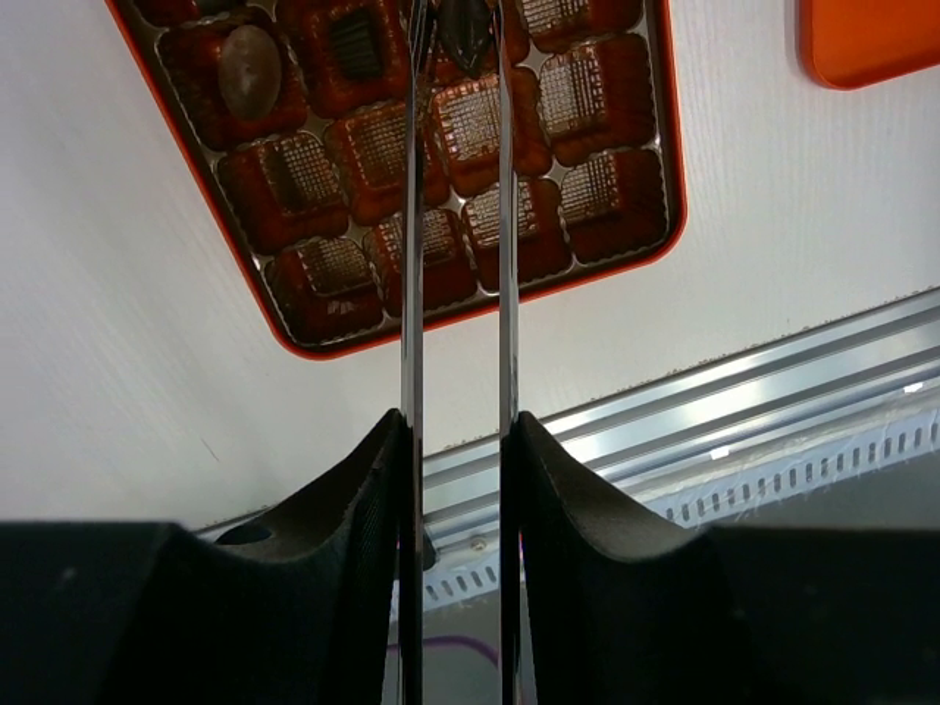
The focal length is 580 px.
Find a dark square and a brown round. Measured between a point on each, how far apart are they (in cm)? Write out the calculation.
Dark square: pixel (353, 37), depth: about 21.6 cm
Brown round: pixel (247, 71), depth: about 21.6 cm
Offset in the image plane: about 4.2 cm
Depth offset = 21.6 - 21.6 = 0.0 cm
Straight-line distance = sqrt(offset in the image plane^2 + depth offset^2) = sqrt(4.2^2 + 0.0^2) = 4.2 cm
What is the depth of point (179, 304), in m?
0.293
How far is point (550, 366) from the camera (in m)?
0.335
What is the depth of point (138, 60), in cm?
19.1
